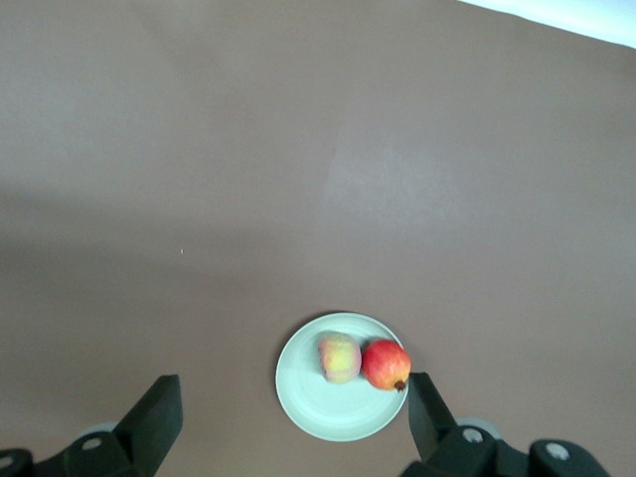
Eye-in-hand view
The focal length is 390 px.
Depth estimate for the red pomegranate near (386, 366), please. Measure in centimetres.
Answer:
60.2 centimetres
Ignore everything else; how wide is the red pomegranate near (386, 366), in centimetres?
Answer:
7.8 centimetres
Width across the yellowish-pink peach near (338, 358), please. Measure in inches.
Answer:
2.6 inches
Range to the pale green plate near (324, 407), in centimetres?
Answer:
66.4 centimetres
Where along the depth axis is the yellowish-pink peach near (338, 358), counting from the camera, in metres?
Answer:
0.609 metres
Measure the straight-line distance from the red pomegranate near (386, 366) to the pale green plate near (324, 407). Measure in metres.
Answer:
0.147 metres
